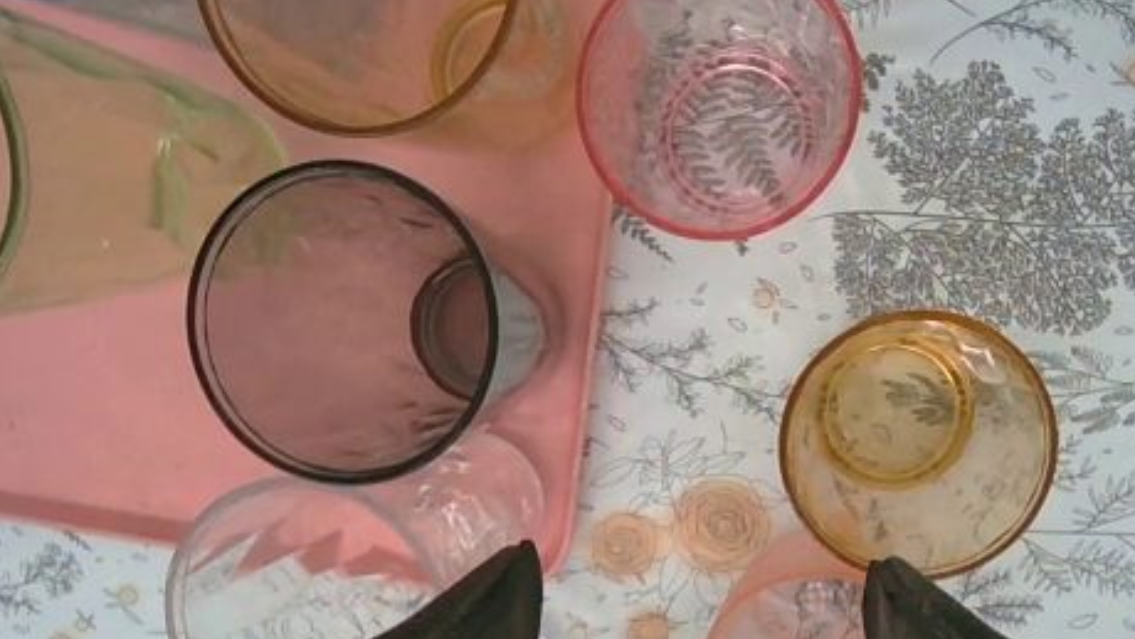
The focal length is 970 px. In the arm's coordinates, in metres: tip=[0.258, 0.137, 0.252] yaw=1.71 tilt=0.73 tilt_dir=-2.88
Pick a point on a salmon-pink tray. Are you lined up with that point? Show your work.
Salmon-pink tray: pixel (70, 418)
Spot straight below the gripper: (780, 409)
Gap right in the picture ~ -0.303 m
Gap up in the picture ~ -0.006 m
Picture right, in the arm's axes = (cos(yaw), sin(yaw)) = (cos(1.71), sin(1.71)) = (-0.139, 0.990)
Picture up, in the arm's axes = (-sin(yaw), cos(yaw)) = (-0.990, -0.139)
Move = gap right * picture right + gap up * picture up = -0.303 * (-0.139, 0.990) + (-0.006) * (-0.990, -0.139) = (0.048, -0.299) m
New position = tip + move = (0.258, 0.137) + (0.048, -0.299) = (0.306, -0.162) m
Length of the move = sqrt(0.048**2 + (-0.299)**2) = 0.303 m
Lined up (within 0.02 m)? 0.303 >= 0.02, so no
